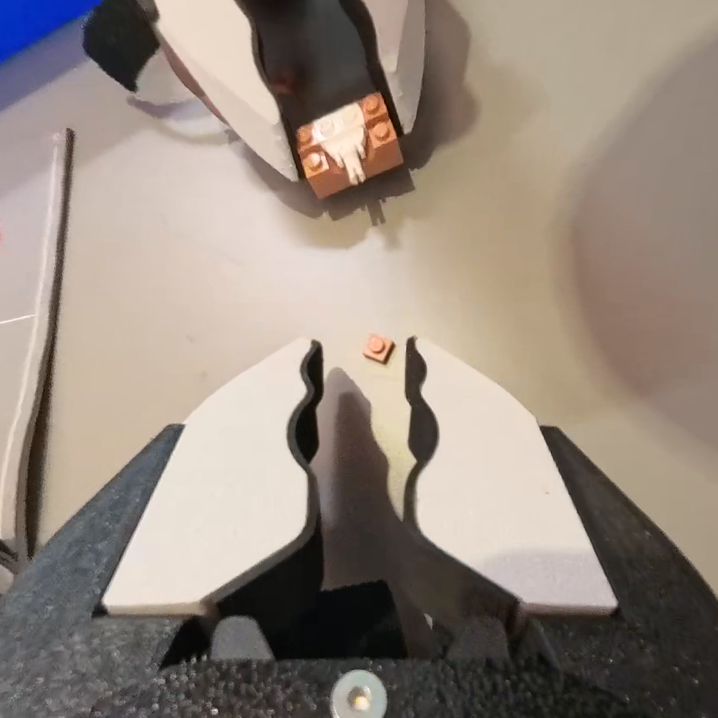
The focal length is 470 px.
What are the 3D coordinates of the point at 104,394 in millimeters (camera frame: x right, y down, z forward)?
(-95, 15, 175)

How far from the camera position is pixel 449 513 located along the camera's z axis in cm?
7.3

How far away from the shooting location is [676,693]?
5.0 centimetres

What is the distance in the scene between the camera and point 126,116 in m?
0.218

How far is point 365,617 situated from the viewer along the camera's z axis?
0.429ft

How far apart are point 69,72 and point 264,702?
288mm

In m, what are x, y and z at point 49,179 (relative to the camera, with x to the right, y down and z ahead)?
(-0.137, -0.078, 0.215)

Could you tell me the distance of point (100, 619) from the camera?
59 millimetres

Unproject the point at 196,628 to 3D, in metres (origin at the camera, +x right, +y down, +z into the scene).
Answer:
(-0.021, 0.036, 0.060)

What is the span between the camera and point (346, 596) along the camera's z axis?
0.134 metres

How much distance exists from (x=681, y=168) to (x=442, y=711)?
171 millimetres

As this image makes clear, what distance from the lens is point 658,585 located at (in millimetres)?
62

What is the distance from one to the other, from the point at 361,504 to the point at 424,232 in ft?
0.311

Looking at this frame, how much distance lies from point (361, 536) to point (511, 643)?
8.0cm

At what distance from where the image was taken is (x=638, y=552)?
0.067 metres

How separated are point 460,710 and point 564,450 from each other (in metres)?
0.052

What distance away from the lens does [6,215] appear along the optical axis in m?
0.214
